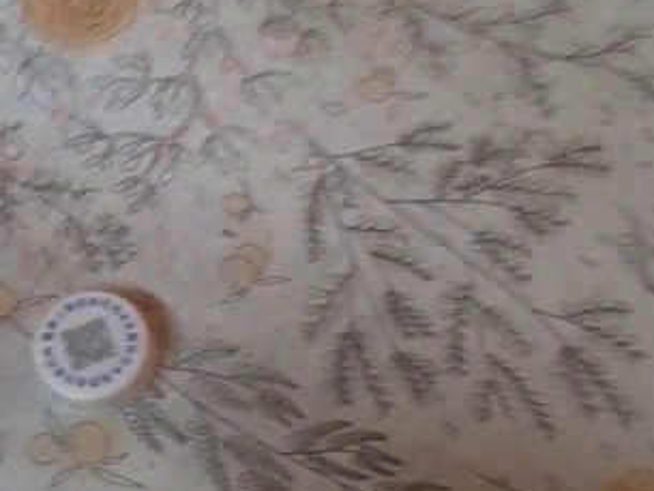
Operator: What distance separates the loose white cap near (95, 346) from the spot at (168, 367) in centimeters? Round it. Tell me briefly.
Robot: Around 2 centimetres, point to point.
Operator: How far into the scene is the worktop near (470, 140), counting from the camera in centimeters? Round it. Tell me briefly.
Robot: 25 centimetres, roughly.
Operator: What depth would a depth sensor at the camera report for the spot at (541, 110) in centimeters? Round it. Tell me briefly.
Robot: Roughly 26 centimetres.
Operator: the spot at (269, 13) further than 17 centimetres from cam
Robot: Yes
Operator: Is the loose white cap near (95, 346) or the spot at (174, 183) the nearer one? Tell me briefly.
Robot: The loose white cap near (95, 346) is closest.
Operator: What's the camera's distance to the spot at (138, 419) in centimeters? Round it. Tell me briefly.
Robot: The depth is 20 centimetres.
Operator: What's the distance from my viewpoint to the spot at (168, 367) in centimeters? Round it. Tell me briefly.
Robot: The spot at (168, 367) sits about 21 centimetres away.
